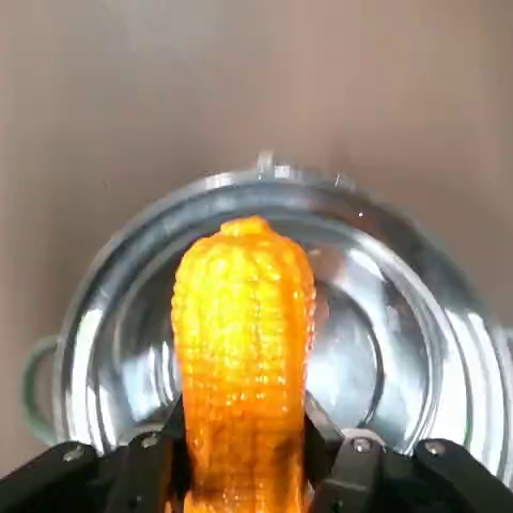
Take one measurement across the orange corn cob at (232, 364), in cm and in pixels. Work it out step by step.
Real span ~ 3.2 cm
Endpoints: (180, 364), (305, 364)
Span in pixels = 305 - 180 = 125 px
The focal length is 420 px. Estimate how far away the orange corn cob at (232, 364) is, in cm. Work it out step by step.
Depth = focal length * real span / span in pixels = 420 * 3.2 / 125 = 10.8 cm
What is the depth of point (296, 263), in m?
0.105
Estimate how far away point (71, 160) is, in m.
0.399
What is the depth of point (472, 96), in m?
0.329
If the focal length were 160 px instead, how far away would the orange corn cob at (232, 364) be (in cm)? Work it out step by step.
Depth = focal length * real span / span in pixels = 160 * 3.2 / 125 = 4.1 cm
